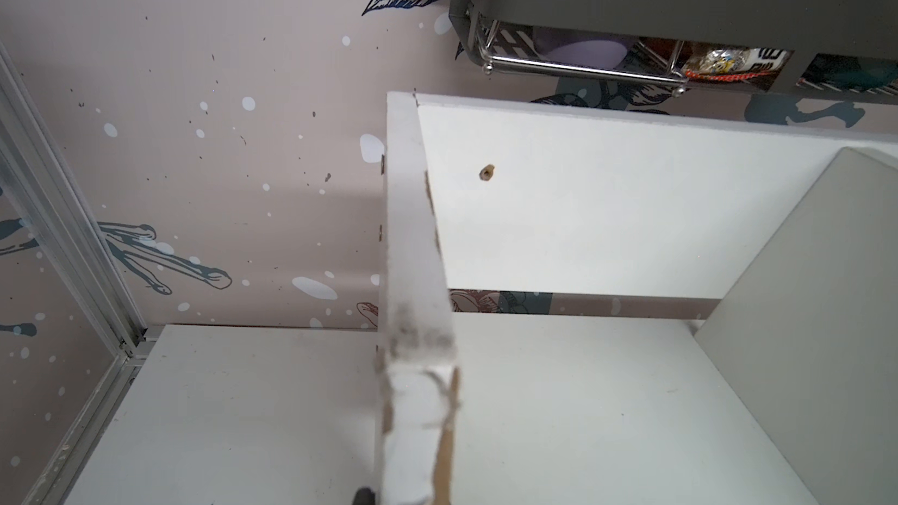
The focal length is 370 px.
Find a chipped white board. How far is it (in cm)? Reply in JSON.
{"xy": [621, 204], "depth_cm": 15.7}
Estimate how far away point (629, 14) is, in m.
0.199
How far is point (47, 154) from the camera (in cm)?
37.8
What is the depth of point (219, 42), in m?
0.343
